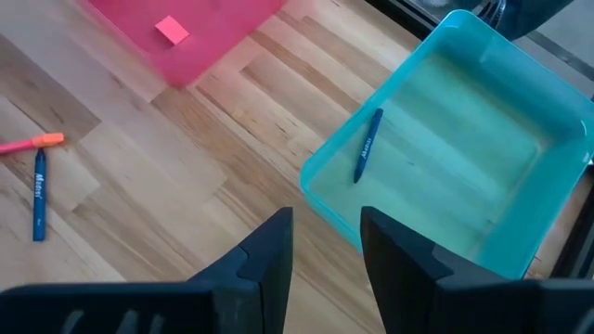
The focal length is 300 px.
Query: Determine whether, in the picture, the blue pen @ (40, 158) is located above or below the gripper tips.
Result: above
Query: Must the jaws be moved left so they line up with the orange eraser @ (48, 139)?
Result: yes
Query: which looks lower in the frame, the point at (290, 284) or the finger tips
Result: the point at (290, 284)
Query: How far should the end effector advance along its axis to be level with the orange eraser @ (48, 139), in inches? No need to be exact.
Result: 7 in
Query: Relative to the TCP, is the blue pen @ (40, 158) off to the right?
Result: no
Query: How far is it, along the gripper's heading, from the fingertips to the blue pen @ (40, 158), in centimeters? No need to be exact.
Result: 17 cm
